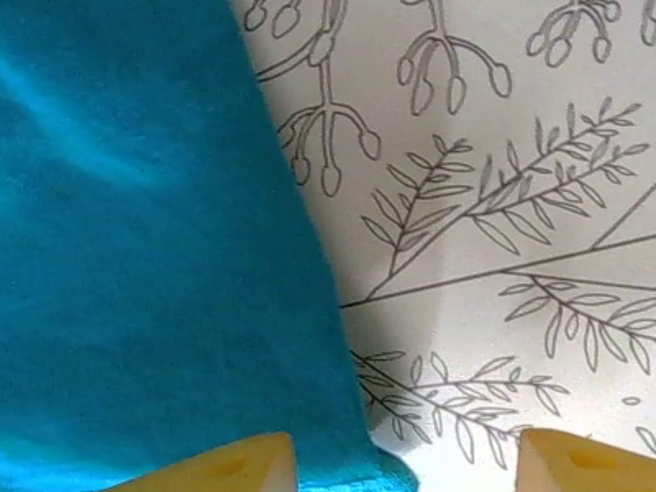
Operator: If I'm looking through this camera, how far away is the surface at (277, 440)?
Robot: 9.0 cm
Operator: What distance is the surface at (622, 51) from the camera at?
Robot: 9.5 cm
Operator: Work out how far the surface at (145, 248) is from the camera's viewpoint.
Robot: 11.4 cm
